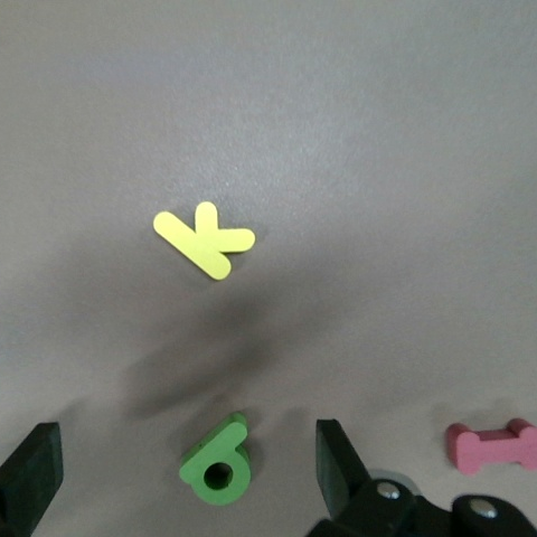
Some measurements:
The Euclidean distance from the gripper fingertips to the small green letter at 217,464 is 23 millimeters.
